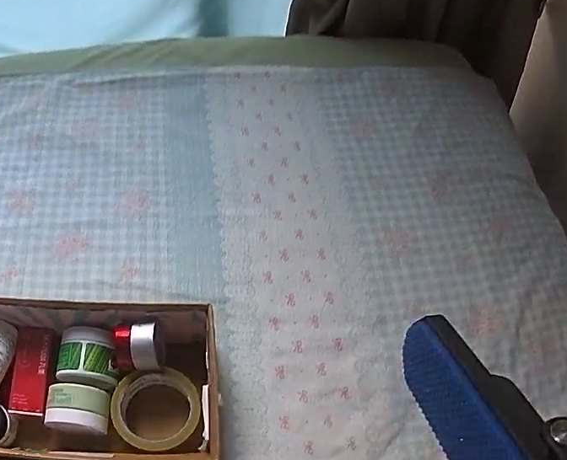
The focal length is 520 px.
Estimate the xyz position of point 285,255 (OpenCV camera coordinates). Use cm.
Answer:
(0.3, 3.3, 66.7)

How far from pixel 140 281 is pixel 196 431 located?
0.204m

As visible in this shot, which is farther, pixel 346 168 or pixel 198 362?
pixel 346 168

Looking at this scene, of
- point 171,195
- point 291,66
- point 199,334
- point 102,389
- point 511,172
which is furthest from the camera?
point 291,66

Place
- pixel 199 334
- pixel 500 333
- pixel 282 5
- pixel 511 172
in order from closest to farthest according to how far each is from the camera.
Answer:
pixel 199 334 < pixel 500 333 < pixel 511 172 < pixel 282 5

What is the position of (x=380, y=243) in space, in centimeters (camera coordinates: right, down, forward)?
(13.0, 2.0, 68.7)

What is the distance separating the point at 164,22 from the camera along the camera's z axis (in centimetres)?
106.9

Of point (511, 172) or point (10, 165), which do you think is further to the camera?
point (511, 172)

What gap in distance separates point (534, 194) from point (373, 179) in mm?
284

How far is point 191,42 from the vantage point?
88.0 centimetres

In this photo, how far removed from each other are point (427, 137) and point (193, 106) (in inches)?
14.74

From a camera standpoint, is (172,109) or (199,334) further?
(172,109)

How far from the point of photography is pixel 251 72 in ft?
2.751

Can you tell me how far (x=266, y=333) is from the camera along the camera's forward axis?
610 mm

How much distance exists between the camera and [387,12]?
90.8 centimetres

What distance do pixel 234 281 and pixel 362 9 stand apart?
1.865ft

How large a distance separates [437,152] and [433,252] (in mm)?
180

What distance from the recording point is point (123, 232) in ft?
2.165

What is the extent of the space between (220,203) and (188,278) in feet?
0.395

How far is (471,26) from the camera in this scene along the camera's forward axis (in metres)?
0.965

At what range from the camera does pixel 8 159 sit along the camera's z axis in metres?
0.702

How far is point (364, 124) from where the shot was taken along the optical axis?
0.796 m

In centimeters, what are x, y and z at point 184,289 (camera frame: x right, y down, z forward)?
(-12.0, 7.4, 62.6)
